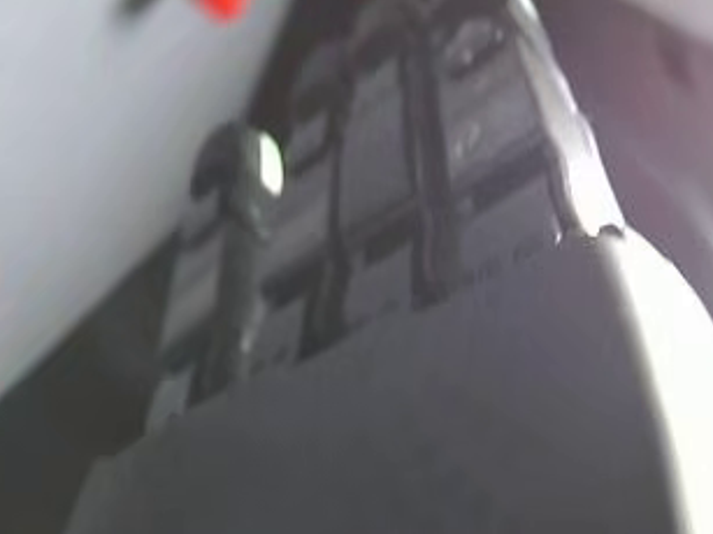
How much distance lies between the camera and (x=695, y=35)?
0.534 m

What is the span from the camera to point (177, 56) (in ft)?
1.323

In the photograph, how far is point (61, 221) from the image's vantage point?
437 mm

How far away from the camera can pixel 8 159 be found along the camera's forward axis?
0.321 m

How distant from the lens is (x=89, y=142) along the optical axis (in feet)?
1.253

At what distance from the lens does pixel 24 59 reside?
273 mm

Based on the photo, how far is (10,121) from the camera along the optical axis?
297 mm

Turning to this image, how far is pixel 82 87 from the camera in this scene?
0.330m

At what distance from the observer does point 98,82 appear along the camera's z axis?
34.3cm
